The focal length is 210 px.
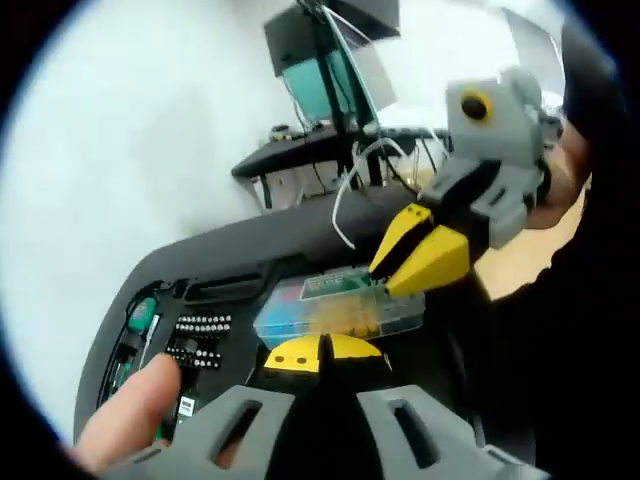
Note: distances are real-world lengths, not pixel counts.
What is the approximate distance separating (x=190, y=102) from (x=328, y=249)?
0.970 metres

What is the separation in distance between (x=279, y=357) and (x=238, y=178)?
3.648 ft

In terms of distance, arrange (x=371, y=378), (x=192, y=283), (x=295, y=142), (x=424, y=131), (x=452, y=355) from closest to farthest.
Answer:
(x=371, y=378) → (x=452, y=355) → (x=192, y=283) → (x=424, y=131) → (x=295, y=142)

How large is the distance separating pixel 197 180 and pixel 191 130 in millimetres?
233

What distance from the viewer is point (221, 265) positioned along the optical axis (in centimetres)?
24.1

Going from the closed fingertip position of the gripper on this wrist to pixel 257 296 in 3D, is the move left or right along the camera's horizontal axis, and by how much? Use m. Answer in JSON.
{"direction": "left", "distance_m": 0.058}

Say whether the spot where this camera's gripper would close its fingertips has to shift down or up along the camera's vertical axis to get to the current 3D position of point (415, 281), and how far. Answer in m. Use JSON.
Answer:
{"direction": "up", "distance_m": 0.029}

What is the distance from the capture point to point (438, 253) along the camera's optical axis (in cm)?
9.5

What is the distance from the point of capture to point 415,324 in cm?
11.7

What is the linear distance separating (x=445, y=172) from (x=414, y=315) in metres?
0.109

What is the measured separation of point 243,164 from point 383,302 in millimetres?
1088

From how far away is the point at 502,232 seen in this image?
0.271ft

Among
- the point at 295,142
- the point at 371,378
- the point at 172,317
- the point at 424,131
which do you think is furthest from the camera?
the point at 295,142

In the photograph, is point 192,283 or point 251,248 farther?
point 251,248

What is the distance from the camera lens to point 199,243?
13.77 inches

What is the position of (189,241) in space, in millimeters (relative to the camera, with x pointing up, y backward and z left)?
(-4, -384, 286)

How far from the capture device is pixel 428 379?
3.55 inches

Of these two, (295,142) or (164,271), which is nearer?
(164,271)

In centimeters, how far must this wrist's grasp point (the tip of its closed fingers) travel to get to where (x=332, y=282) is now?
3.9

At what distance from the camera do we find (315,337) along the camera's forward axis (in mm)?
103

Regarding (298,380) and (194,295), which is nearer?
(298,380)

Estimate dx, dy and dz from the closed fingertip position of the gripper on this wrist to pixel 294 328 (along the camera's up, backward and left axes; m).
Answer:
(-0.006, -0.001, 0.016)

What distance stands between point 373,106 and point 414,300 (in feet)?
0.999

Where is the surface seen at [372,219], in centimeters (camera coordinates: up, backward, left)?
(2.6, -26.7, -6.2)

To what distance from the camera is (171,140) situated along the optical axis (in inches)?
22.57

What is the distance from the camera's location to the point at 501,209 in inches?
3.42

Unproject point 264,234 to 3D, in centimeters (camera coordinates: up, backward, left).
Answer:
(0.7, -29.2, 8.5)
